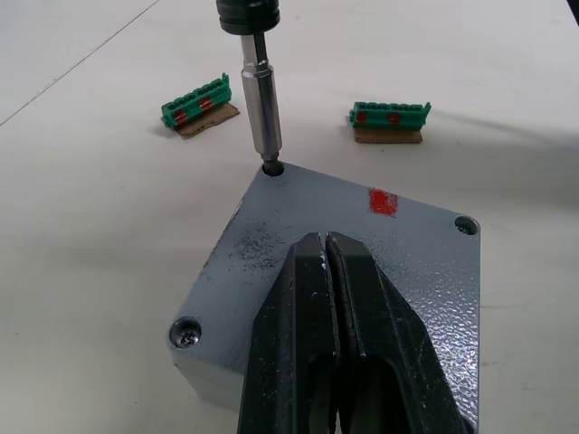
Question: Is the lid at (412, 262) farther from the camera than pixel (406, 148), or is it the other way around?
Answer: pixel (406, 148)

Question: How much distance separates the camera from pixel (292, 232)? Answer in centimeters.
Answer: around 11.0 cm

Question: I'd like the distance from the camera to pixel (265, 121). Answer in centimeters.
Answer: around 11.6 cm

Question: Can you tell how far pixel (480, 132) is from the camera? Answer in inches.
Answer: around 8.4 in

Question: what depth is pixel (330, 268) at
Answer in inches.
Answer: around 3.4 in

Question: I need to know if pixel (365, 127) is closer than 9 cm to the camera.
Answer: no

